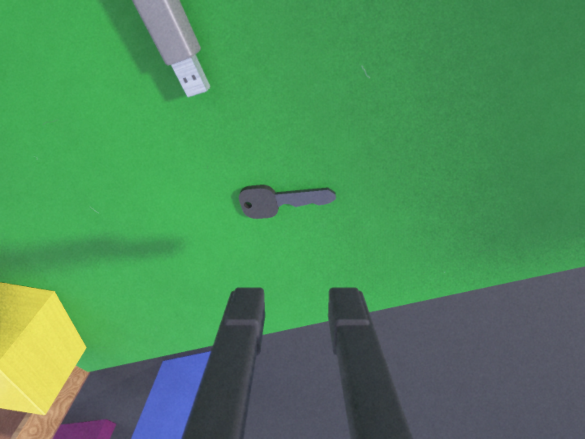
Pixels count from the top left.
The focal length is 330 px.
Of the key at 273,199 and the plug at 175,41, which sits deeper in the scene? the key
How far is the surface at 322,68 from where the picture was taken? ~11.7 cm
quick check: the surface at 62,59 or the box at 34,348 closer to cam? the surface at 62,59
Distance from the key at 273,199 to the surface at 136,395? ~237.4 cm
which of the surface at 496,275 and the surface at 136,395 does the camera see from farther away the surface at 136,395
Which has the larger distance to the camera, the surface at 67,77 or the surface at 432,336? the surface at 432,336
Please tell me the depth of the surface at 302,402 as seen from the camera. ~183.2 cm
